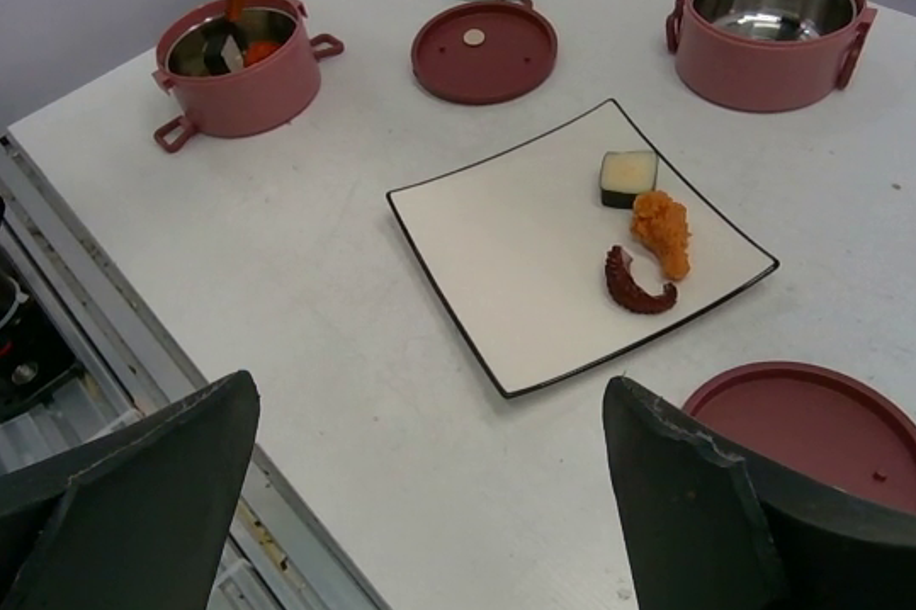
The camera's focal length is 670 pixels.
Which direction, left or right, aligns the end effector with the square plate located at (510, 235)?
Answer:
right
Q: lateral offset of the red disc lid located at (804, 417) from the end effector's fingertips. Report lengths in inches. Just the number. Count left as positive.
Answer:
-8.7
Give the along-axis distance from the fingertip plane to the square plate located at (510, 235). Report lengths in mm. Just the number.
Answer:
293
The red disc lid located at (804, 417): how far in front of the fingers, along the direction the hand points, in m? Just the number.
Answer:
0.130
